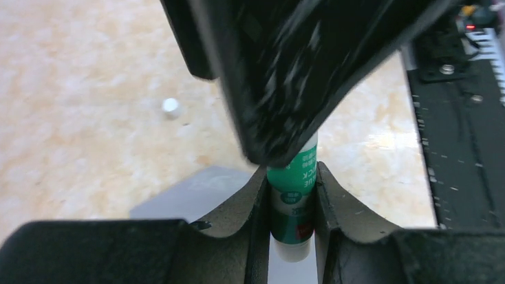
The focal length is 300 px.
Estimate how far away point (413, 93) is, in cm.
39.6
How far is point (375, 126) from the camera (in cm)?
38.6
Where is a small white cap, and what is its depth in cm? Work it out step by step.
Location: (294, 253)
Endpoints: (276, 250), (309, 250)
Size in the image = 309 - 276 = 33 px
True size ≈ 1.5 cm
Depth = focal length * true size / size in the image = 300 * 1.5 / 33 = 13.6 cm
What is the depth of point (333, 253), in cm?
7.5
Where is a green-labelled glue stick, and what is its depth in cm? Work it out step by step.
Location: (292, 179)
Endpoints: (271, 196), (312, 197)
Size in the image = sqrt((312 - 271)^2 + (197 - 196)^2) = 41 px
True size ≈ 1.6 cm
Depth = focal length * true size / size in the image = 300 * 1.6 / 41 = 11.7 cm
